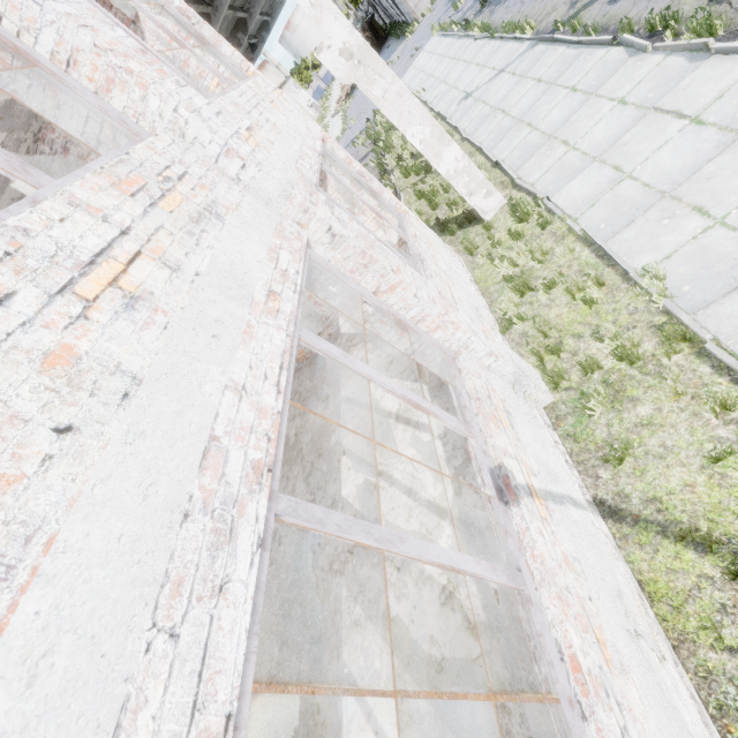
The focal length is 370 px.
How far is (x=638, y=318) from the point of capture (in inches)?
193

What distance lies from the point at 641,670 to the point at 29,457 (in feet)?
12.8

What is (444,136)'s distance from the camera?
24.9ft

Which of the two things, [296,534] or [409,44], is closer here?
[296,534]

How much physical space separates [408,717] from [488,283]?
6.95m

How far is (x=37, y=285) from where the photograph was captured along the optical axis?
139 centimetres

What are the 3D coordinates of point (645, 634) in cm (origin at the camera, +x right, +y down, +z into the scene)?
(232, 223, 309)

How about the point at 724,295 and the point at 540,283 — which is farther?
the point at 540,283

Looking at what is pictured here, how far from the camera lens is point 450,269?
7.06 meters

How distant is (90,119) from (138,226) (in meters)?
1.64

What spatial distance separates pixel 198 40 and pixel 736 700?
10.0 metres

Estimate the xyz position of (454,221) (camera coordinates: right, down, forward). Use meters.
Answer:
(2.33, -3.99, 10.02)

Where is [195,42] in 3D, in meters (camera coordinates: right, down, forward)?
(-2.74, -5.17, 5.83)

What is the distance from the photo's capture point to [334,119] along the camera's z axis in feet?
152

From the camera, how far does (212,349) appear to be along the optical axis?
1.79m

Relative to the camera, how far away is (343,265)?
371 centimetres

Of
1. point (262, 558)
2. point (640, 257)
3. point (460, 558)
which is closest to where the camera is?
point (262, 558)

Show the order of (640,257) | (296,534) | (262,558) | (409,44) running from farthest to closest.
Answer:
(409,44) → (296,534) → (640,257) → (262,558)

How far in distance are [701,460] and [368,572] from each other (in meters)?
4.00

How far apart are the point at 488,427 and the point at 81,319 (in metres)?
3.23

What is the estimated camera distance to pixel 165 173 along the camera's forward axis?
2.45 meters

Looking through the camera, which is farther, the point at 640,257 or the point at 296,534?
the point at 296,534

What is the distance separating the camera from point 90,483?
1.13m
